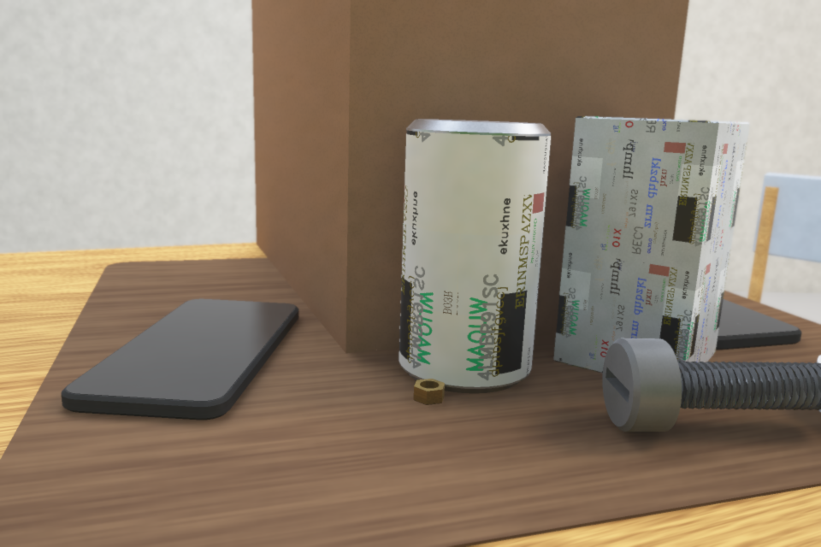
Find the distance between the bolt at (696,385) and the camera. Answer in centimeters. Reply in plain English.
Its depth is about 26.9 centimetres.
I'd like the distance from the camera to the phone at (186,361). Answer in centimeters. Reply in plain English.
Roughly 31.2 centimetres.
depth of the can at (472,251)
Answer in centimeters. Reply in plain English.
Around 28.8 centimetres.
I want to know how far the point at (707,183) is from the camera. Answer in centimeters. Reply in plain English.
Close to 29.3 centimetres.
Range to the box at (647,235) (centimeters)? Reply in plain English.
The camera is 31.2 centimetres from the box at (647,235).
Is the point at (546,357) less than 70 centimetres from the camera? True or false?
True
